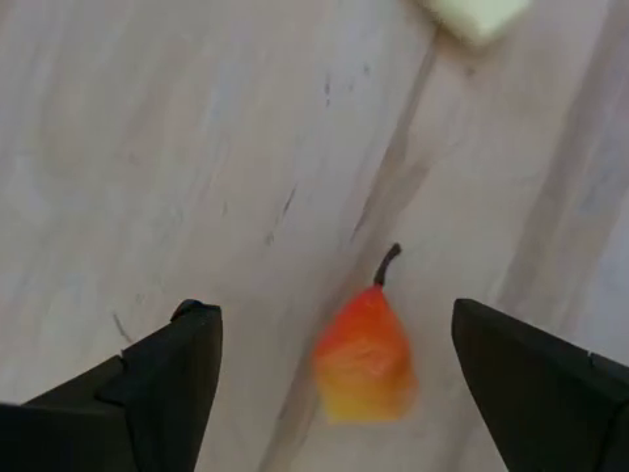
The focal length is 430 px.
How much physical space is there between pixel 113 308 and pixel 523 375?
0.374 feet

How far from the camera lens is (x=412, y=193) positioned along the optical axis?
0.433 ft

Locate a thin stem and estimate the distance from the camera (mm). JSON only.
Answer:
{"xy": [384, 268], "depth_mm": 129}

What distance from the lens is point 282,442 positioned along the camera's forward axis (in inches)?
4.94

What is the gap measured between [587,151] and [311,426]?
11.8 cm

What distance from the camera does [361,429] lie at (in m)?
0.125

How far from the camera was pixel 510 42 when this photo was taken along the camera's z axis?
13.6cm

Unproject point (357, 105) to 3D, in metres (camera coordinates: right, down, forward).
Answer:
(0.013, -0.041, 0.135)

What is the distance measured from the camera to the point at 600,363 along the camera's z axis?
0.073 metres

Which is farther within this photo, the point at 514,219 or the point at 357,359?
the point at 514,219

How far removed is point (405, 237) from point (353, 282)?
21 millimetres

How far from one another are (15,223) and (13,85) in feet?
0.155

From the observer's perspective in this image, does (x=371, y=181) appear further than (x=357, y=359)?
Yes

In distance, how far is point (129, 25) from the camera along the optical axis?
0.140 m

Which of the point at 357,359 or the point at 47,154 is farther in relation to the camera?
the point at 47,154

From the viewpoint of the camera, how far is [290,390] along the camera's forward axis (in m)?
0.127

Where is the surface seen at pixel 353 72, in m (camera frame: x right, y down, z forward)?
(0.012, -0.052, 0.136)

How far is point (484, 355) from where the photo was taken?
9.2 centimetres
